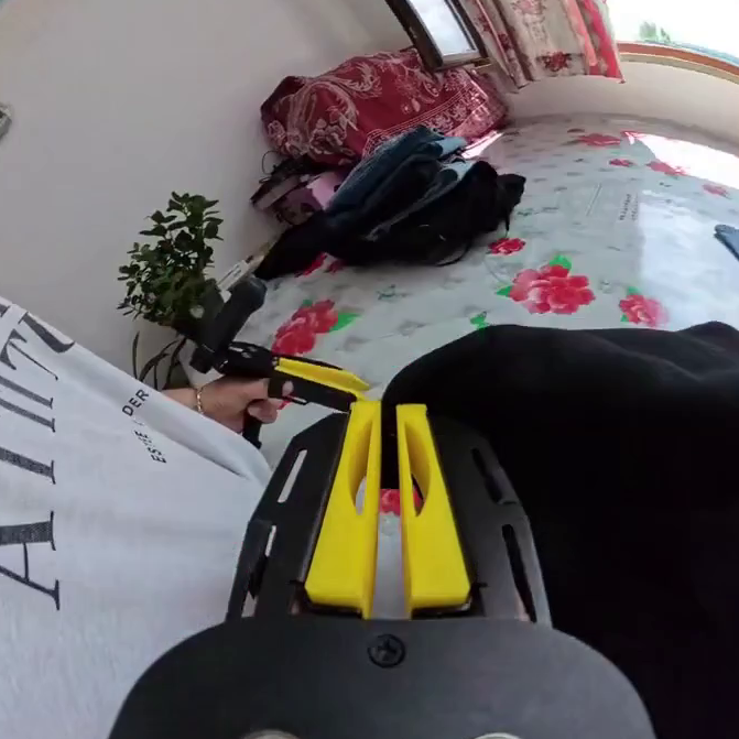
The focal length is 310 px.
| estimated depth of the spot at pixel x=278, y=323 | 871 millimetres. |
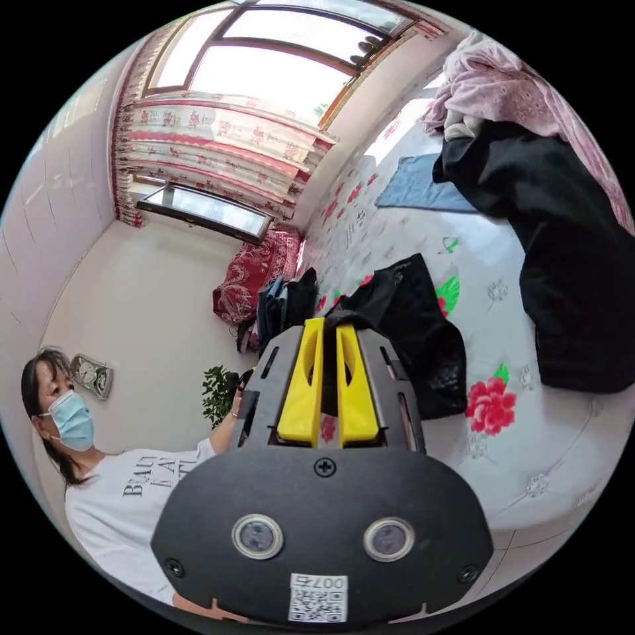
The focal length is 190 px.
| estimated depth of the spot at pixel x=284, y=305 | 901 millimetres. |
